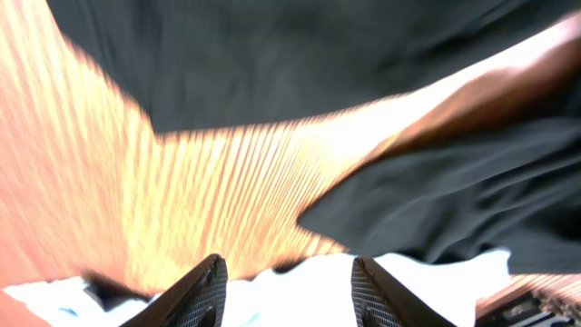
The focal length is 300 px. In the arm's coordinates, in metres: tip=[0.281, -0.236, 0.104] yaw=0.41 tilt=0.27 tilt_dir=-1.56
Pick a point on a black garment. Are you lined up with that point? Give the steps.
Black garment: pixel (221, 63)
Going straight down, the gripper lands at: (307, 108)
Error right in the picture: about -0.051 m
Error up in the picture: about 0.025 m
Picture right, in the arm's axes = (cos(yaw), sin(yaw)) = (cos(0.41), sin(0.41)) = (0.917, 0.399)
Picture up, in the arm's axes = (-sin(yaw), cos(yaw)) = (-0.399, 0.917)
Move = error right * picture right + error up * picture up = -0.051 * (0.917, 0.399) + 0.025 * (-0.399, 0.917) = (-0.057, 0.003) m
Goal = tip + move = (0.281, -0.236) + (-0.057, 0.003) = (0.224, -0.233) m
Distance to move = sqrt((-0.057)^2 + 0.003^2) = 0.057 m
Lined up (within 0.02 m)? 0.057 >= 0.02, so no
